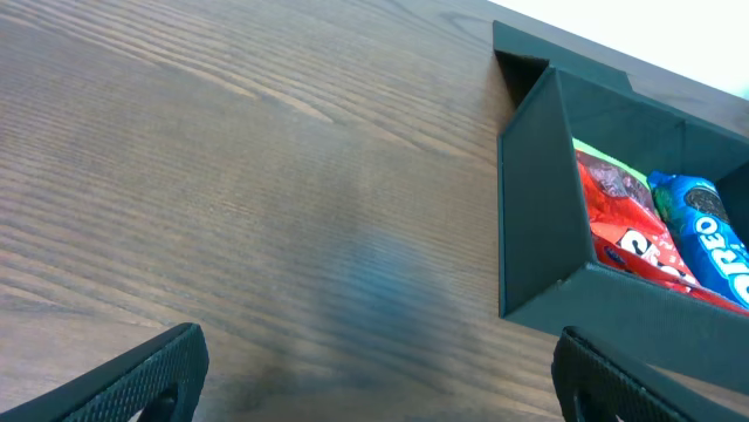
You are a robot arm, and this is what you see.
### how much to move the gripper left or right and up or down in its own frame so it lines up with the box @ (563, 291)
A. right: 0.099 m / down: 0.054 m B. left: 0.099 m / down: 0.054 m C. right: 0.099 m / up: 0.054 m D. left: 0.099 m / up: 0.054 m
A.

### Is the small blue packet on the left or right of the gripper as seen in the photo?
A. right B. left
A.

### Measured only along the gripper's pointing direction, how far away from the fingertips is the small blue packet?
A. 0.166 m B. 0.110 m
A.

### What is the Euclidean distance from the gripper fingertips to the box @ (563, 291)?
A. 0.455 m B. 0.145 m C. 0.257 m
B.

